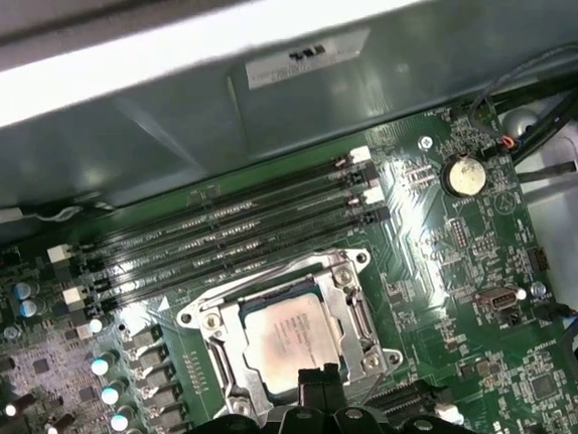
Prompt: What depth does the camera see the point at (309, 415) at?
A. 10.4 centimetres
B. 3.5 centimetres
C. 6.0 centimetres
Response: A. 10.4 centimetres

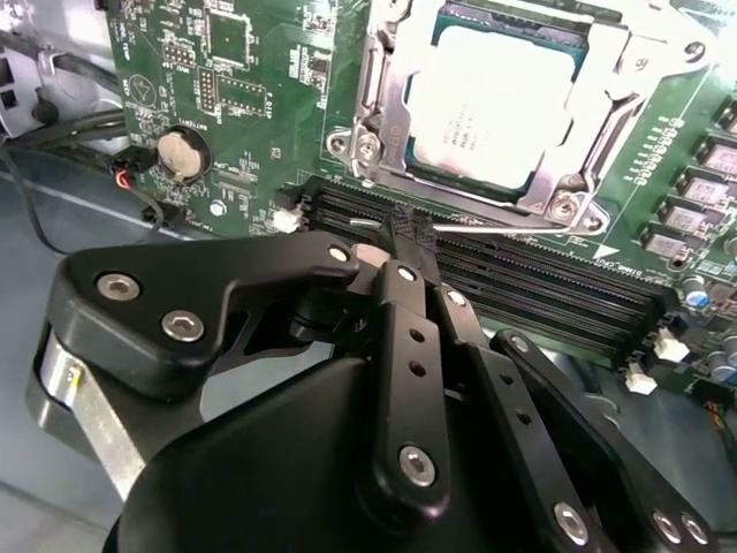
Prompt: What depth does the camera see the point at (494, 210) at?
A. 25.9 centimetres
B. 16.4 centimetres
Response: B. 16.4 centimetres

